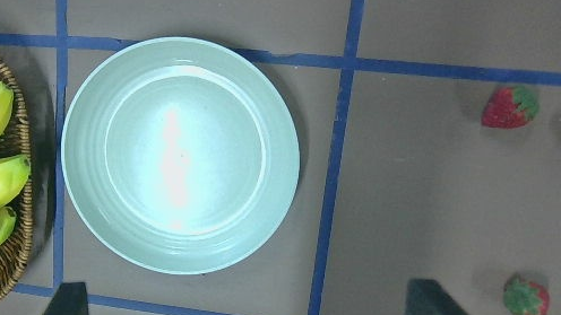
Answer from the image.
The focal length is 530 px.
**The strawberry seen at [511, 106], left of the hand or right of it?**
Right.

**Tell me how far the end effector's fingertips are from the plate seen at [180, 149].**
Close to 292 mm.

**wrist camera vertical offset from the gripper's centerline to the strawberry seen at [511, 106]**
Roughly 34 mm up.

**By how much should the gripper move forward to bring its tips level with the strawberry seen at [511, 106]?**
233 mm forward.

